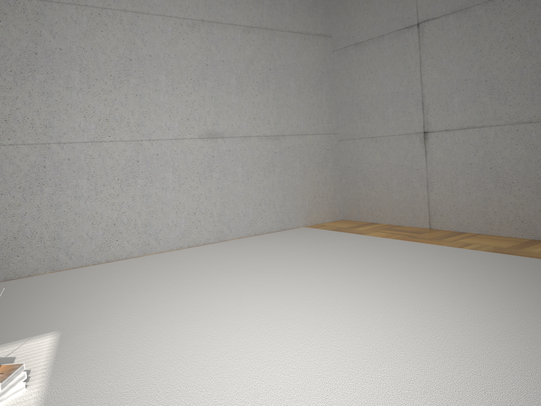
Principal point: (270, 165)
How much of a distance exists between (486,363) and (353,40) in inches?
188

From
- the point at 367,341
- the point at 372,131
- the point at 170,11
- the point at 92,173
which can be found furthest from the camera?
the point at 372,131

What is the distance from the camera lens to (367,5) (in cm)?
583

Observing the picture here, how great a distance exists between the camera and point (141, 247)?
4.79m

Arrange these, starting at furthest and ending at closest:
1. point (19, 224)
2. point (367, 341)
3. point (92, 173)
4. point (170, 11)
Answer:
point (170, 11) > point (92, 173) > point (19, 224) > point (367, 341)

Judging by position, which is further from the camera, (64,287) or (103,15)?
(103,15)

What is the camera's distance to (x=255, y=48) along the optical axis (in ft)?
18.6

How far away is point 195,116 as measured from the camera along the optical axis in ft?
17.0

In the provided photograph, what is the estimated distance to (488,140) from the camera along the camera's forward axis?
15.3ft

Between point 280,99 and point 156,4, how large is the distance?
6.05 ft

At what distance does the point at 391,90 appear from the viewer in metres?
5.61

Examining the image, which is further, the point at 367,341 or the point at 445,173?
the point at 445,173

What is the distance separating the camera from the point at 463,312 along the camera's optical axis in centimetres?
259

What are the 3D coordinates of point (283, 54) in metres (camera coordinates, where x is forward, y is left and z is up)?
(5.90, -0.16, 1.41)

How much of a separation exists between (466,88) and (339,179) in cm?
216

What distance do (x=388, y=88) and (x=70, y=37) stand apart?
11.7 ft

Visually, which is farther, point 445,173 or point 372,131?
point 372,131

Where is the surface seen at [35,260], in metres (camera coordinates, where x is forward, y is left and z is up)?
(4.22, 2.12, -0.86)

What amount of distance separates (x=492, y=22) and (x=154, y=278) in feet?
13.0

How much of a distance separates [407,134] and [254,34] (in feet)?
7.13

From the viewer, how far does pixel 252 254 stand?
451cm

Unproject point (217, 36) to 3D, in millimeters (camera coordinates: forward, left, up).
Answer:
(5361, 603, 1478)

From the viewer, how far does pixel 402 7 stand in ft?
17.7
